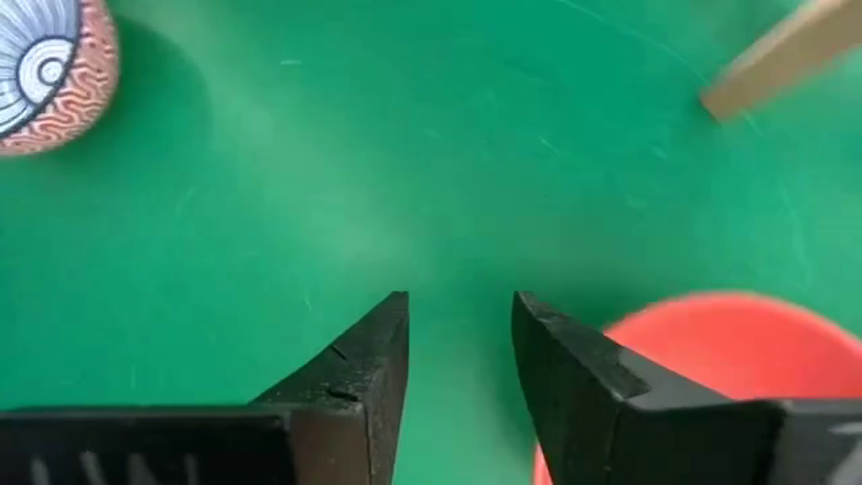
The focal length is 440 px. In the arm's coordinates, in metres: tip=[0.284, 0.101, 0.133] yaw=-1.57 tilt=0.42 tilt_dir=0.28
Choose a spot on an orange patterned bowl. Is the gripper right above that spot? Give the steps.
Orange patterned bowl: pixel (58, 35)
Going straight down, the gripper lands at: (479, 289)
Error right in the image ~ -0.250 m
Error up in the image ~ 0.151 m
Image right, in the arm's axes = (cos(yaw), sin(yaw)) = (cos(-1.57), sin(-1.57)) = (0.001, -1.000)
Image up, in the arm's axes = (-sin(yaw), cos(yaw)) = (1.000, 0.001)
Move = error right * image right + error up * image up = -0.250 * (0.001, -1.000) + 0.151 * (1.000, 0.001) = (0.151, 0.250) m
Target = tip + move = (0.284, 0.101) + (0.151, 0.250) = (0.435, 0.351) m
Length of the move = sqrt(0.151**2 + 0.250**2) = 0.292 m
Lined up (within 0.02 m)? 0.292 >= 0.02, so no
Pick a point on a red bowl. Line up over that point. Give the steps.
Red bowl: pixel (752, 345)
Going straight down, the gripper lands at: (479, 289)
Error right in the image ~ 0.118 m
Error up in the image ~ -0.022 m
Image right, in the arm's axes = (cos(yaw), sin(yaw)) = (cos(-1.57), sin(-1.57)) = (0.001, -1.000)
Image up, in the arm's axes = (-sin(yaw), cos(yaw)) = (1.000, 0.001)
Move = error right * image right + error up * image up = 0.118 * (0.001, -1.000) + (-0.022) * (1.000, 0.001) = (-0.022, -0.118) m
Target = tip + move = (0.284, 0.101) + (-0.022, -0.118) = (0.262, -0.017) m
Length of the move = sqrt((-0.022)**2 + (-0.118)**2) = 0.120 m
Already lined up (within 0.02 m)? 0.120 >= 0.02, so no
